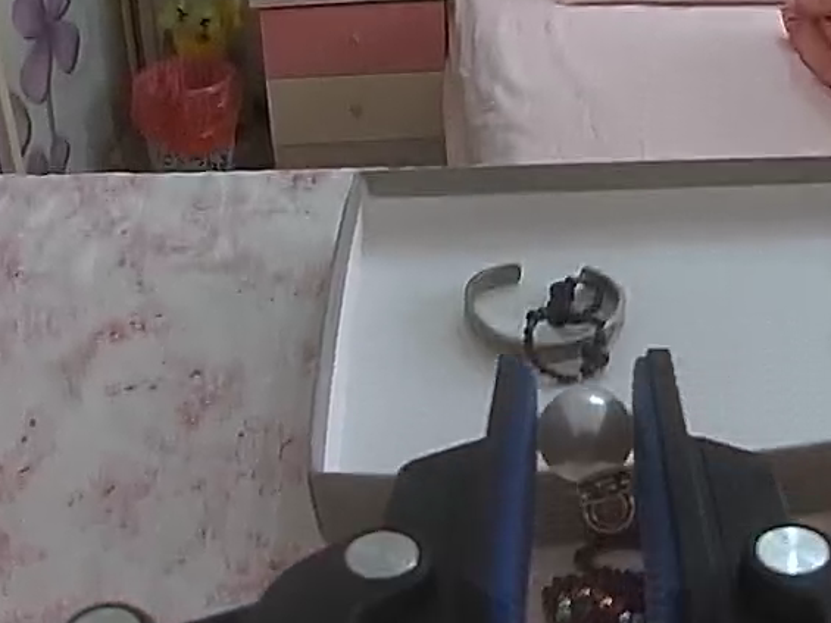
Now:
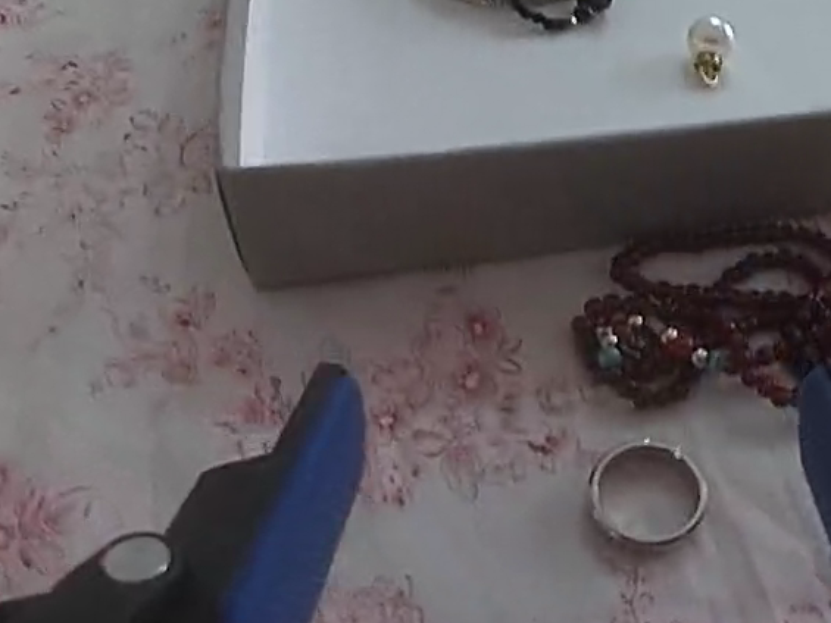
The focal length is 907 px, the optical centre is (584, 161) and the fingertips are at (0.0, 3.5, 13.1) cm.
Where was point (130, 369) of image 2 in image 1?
[236, 591]
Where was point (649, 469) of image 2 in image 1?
out of view
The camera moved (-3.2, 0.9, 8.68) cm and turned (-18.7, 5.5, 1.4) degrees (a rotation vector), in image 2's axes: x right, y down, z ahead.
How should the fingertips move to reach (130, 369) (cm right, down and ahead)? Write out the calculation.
In image 1: (236, 591)
Lens distortion: too large to triangulate
Depth ≈ 16.4 cm
Right of the camera ≈ -9.2 cm
Down from the camera ≈ 4.2 cm
Offset = (right, down, depth) − fingertips = (-9.2, 4.2, 16.4) − (0.0, 3.5, 13.1) = (-9.2, 0.7, 3.3) cm
Between the fingers? no
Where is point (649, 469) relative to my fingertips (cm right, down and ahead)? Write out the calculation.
In image 1: out of view, so can't triangulate
Depth ≈ 15.8 cm
Right of the camera ≈ 1.2 cm
Down from the camera ≈ 5.6 cm
Offset = (right, down, depth) − fingertips = (1.2, 5.6, 15.8) − (0.0, 3.5, 13.1) = (1.2, 2.1, 2.7) cm
Between the fingers? no
